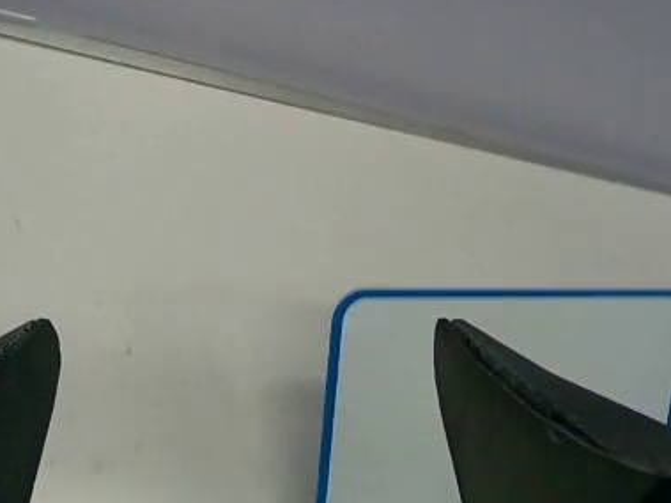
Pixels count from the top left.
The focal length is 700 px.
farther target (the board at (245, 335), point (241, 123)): point (241, 123)
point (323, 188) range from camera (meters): 0.663
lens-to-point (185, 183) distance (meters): 0.601
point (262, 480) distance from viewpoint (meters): 0.498
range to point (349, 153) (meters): 0.700
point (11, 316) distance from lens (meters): 0.481
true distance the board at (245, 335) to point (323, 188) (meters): 0.179
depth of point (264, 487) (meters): 0.496
